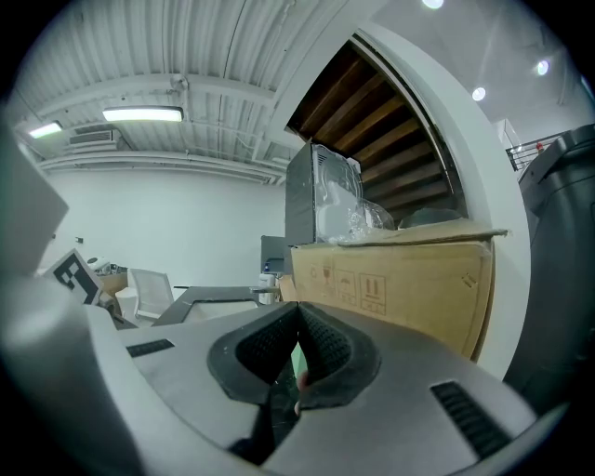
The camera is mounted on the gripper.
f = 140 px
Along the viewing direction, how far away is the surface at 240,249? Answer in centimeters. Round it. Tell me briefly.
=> The distance between the lens and the surface at 240,249 is 239 centimeters.
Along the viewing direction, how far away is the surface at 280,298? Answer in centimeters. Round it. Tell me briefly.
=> The distance between the lens and the surface at 280,298 is 53 centimeters.
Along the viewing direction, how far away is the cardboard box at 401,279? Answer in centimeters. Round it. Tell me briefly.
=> The distance between the lens and the cardboard box at 401,279 is 17 centimeters.
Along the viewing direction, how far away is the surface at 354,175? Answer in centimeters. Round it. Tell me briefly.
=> The distance between the lens and the surface at 354,175 is 114 centimeters.
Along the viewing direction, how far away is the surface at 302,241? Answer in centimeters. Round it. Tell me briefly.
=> The distance between the lens and the surface at 302,241 is 101 centimeters.
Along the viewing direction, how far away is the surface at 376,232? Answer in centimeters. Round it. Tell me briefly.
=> The distance between the lens and the surface at 376,232 is 37 centimeters.
